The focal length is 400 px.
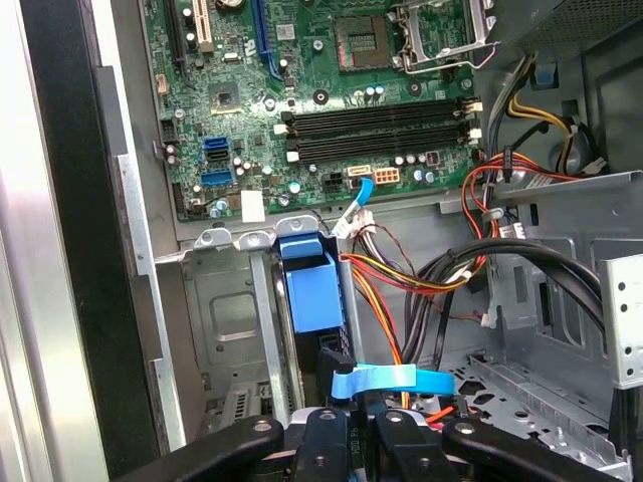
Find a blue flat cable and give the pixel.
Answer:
(388, 380)

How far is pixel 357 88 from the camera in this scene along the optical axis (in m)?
0.312

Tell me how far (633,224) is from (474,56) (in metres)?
0.181

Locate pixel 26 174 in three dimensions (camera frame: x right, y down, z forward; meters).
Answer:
(-0.223, -0.054, 0.297)

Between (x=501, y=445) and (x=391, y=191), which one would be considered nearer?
(x=501, y=445)

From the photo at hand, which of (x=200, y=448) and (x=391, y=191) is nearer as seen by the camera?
(x=200, y=448)

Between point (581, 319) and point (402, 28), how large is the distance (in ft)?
0.815

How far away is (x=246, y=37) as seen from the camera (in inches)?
11.85

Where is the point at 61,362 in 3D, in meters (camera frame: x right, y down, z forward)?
(-0.201, 0.090, 0.305)

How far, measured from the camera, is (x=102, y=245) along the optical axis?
14.1 cm

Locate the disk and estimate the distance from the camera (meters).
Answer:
(308, 291), 0.168 meters

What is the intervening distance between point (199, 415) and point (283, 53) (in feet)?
0.894

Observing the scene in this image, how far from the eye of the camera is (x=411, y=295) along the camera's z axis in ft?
0.956

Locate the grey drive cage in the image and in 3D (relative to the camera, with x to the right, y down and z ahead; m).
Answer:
(226, 311), at (-0.076, 0.053, 0.320)

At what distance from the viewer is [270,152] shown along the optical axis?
30.4 cm

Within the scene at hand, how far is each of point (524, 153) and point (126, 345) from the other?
0.342 m

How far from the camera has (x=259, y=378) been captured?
322mm

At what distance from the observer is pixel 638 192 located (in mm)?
196

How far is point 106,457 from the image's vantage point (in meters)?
0.142

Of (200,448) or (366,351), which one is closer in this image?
(200,448)
